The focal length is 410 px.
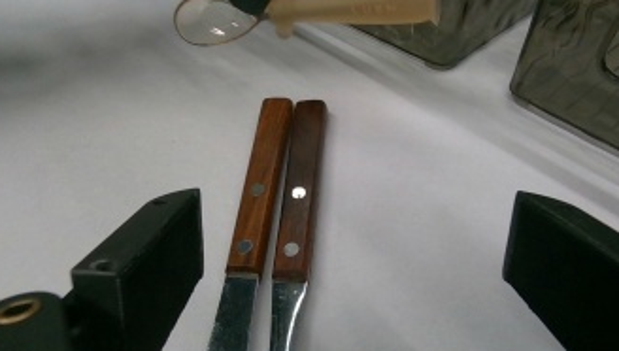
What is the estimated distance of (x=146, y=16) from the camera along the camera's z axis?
0.312 meters

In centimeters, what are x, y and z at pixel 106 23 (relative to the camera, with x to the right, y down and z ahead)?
(-15.3, -11.5, 31.1)

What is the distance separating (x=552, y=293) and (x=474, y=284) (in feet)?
0.213

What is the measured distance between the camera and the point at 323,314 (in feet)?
0.470

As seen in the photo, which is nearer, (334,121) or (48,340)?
(48,340)

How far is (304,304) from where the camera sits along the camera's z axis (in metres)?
0.146

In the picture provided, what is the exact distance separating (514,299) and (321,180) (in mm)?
89

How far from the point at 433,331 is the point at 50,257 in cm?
15.5

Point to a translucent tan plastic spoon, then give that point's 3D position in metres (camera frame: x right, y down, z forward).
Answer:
(367, 4), at (0.025, -0.073, 0.176)

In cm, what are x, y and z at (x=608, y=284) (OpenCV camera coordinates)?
(5.0, 1.8, 6.7)

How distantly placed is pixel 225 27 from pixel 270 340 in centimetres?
22.2

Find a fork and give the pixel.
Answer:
[299, 189]

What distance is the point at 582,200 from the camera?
0.164 meters

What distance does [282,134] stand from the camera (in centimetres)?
19.1

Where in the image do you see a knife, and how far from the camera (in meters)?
[257, 182], 0.174 meters

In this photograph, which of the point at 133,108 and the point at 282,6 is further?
the point at 133,108

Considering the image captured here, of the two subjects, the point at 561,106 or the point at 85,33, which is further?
the point at 85,33

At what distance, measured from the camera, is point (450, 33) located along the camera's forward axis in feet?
0.698

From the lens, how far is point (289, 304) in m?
0.141

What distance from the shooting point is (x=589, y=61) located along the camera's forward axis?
0.165 meters
